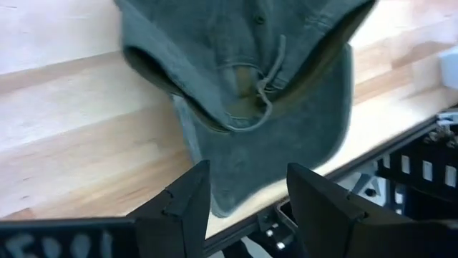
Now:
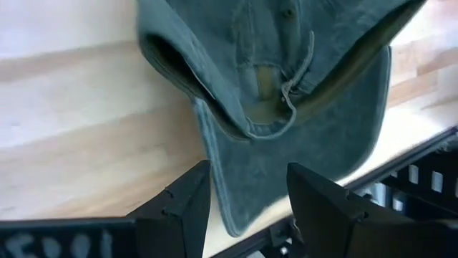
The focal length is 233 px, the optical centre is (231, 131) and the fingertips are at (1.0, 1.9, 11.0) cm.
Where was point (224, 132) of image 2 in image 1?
[204, 125]
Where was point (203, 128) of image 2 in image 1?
[181, 120]
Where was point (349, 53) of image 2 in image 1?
[313, 52]
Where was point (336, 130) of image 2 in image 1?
[311, 121]
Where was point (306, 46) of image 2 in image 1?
[277, 48]
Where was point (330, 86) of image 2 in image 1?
[302, 82]
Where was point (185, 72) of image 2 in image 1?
[163, 75]
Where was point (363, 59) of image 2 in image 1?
[329, 57]
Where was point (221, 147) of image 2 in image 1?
[200, 137]
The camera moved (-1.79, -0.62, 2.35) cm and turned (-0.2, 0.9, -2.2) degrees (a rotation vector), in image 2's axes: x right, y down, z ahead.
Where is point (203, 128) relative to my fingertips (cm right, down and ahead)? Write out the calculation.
Match in image 1: (181, 120)
Lens distortion: small
With the camera's turn undone = (181, 120) rotated by (0.2, -0.9, 2.2) degrees = (178, 117)
Disparity in x = 178 - 203 = -25 px
Pixels from centre = 178 - 231 = -53 px
Depth = (focal length * move right - pixels from centre * move ahead) / disparity = (233 * (-1.79) - (-53) * 2.35) / (-25) = (-417.07 - (-124.55)) / (-25) = -292.52 / (-25) = 11.7 cm
Right of the camera = (x - centre x) * depth / focal length = (203 - 231) * 11.7 / 233 = -1.4 cm
Down from the camera = (y - centre y) * depth / focal length = (128 - 131) * 11.7 / 233 = -0.2 cm
Offset = (right, down, depth) - fingertips = (-1.4, -0.2, 11.7) - (1.0, 1.9, 11.0) = (-2.4, -2.1, 0.7) cm
If I closed now, would that point be between the fingertips? maybe
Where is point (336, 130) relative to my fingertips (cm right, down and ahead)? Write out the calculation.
Match in image 1: (311, 121)
Lens distortion: small
With the camera's turn undone = (311, 121) rotated by (0.2, -0.9, 2.2) degrees = (307, 123)
Disparity in x = 307 - 336 = -29 px
Pixels from centre = 307 - 231 = 76 px
Depth = (focal length * move right - pixels from centre * move ahead) / disparity = (233 * (-1.79) - 76 * 2.35) / (-29) = (-417.07 - 178.6) / (-29) = -595.67 / (-29) = 20.5 cm
Right of the camera = (x - centre x) * depth / focal length = (336 - 231) * 20.5 / 233 = 9.2 cm
Down from the camera = (y - centre y) * depth / focal length = (130 - 131) * 20.5 / 233 = -0.1 cm
Offset = (right, down, depth) - fingertips = (9.2, -0.1, 20.5) - (1.0, 1.9, 11.0) = (8.2, -2.0, 9.5) cm
If I closed now, would that point be between the fingertips? no
